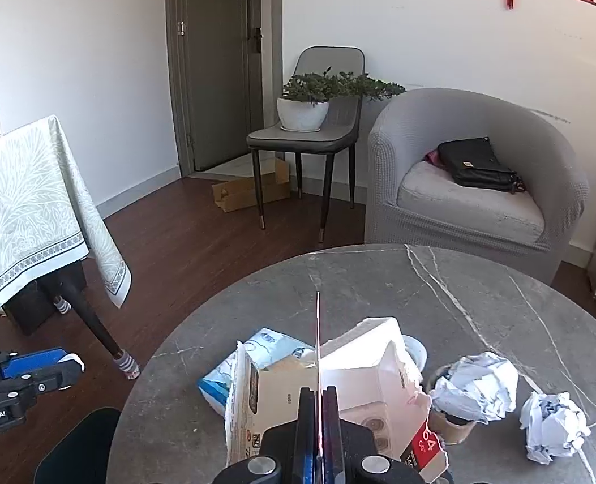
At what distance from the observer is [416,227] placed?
1060 millimetres

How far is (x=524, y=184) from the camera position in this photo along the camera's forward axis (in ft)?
3.476

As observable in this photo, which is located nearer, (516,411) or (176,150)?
(516,411)

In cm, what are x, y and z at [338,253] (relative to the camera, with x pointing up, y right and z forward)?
(-1.3, 4.6, 39.5)

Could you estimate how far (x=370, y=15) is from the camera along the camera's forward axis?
4.480ft

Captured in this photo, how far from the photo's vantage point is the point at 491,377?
0.552 feet

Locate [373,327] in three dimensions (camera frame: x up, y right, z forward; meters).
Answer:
(-0.055, 0.049, 0.217)

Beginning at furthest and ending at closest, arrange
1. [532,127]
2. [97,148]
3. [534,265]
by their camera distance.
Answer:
[97,148]
[532,127]
[534,265]

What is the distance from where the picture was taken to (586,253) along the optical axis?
1262 mm

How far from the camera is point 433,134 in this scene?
1.297 metres

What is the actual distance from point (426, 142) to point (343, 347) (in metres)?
1.294

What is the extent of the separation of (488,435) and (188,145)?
2495 millimetres

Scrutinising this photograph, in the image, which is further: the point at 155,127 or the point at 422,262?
the point at 155,127

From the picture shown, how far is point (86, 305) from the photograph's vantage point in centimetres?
73.8

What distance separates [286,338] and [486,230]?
91.0 centimetres

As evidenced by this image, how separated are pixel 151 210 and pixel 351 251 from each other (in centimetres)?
178.5

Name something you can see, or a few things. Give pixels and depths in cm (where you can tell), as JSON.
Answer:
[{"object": "thin white card", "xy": [318, 343]}, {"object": "table", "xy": [517, 287], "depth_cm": 33.5}, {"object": "torn box", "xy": [375, 377], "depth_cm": 13.6}]

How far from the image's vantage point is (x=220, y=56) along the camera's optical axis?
231.4cm
